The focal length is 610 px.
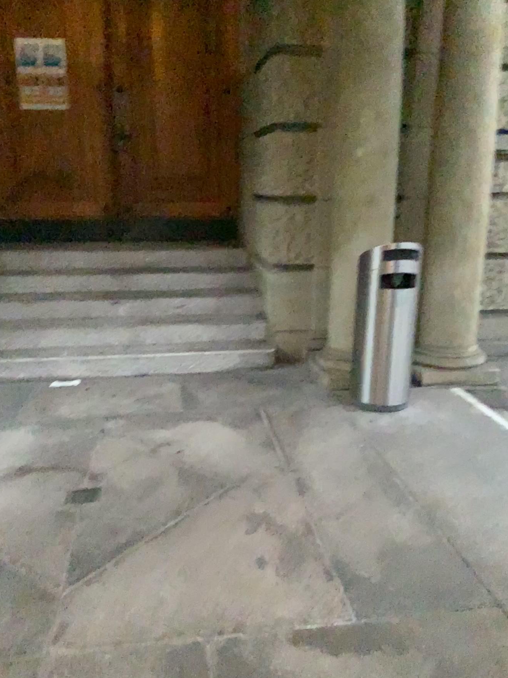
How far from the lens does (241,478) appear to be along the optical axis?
302 cm

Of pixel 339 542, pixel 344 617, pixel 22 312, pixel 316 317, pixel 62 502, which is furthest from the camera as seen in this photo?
pixel 22 312

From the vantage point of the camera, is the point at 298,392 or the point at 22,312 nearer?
the point at 298,392

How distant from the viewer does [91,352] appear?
4.59 metres

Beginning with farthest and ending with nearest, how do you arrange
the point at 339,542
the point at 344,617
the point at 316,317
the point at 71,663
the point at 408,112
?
the point at 316,317 → the point at 408,112 → the point at 339,542 → the point at 344,617 → the point at 71,663

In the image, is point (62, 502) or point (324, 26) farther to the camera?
point (324, 26)

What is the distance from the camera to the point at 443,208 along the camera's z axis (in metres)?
4.19

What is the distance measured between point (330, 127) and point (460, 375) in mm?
1968

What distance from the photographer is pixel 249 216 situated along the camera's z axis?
499 centimetres

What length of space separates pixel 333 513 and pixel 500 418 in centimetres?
172

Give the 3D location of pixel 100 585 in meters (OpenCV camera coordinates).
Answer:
(-0.56, 0.89, 2.22)

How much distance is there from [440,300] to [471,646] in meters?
2.78

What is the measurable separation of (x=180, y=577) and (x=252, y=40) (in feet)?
13.3

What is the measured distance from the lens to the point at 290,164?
14.7ft

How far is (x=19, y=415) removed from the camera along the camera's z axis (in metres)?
3.83

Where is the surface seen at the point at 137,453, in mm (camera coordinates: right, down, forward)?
(-628, 615, 3303)

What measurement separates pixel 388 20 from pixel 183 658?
369 centimetres

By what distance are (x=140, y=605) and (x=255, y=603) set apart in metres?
0.40

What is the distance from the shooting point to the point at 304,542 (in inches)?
97.8

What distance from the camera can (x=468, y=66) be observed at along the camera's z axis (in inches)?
157

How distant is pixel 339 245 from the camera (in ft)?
13.4

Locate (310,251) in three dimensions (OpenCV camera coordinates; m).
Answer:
(0.42, -0.65, 4.52)

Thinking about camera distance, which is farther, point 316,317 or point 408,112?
point 316,317
